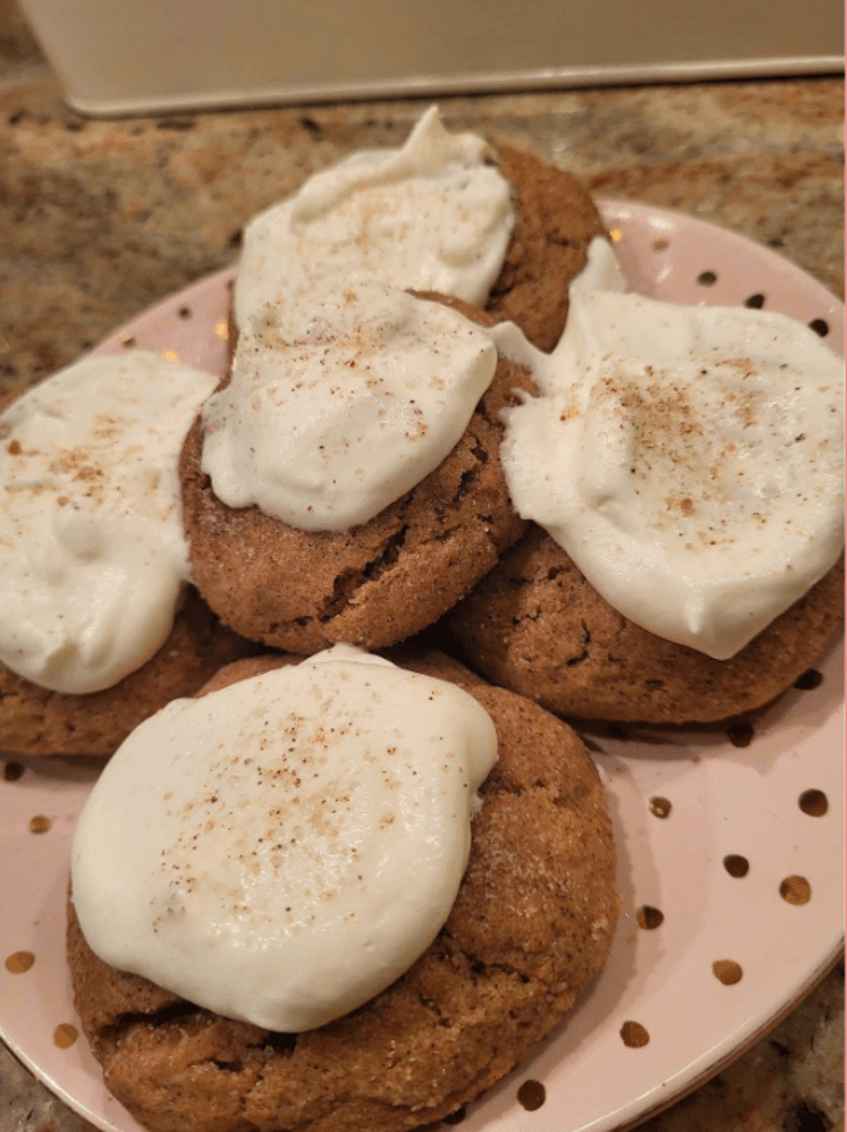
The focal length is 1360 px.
From the camera, how far is the cookie near (429,230)? 25.7 cm
Find the depth of the brown cookie base near (364,556). 22.1 cm
How far does the camera sit from the frosted cookie near (350,471)? 21.7 cm
Estimate the true distance between the brown cookie base near (364,556) and the white frosting near (285,836). 4.8 cm
Compute the depth difference, pixel (437,171) minus pixel (820,643). 4.8 cm
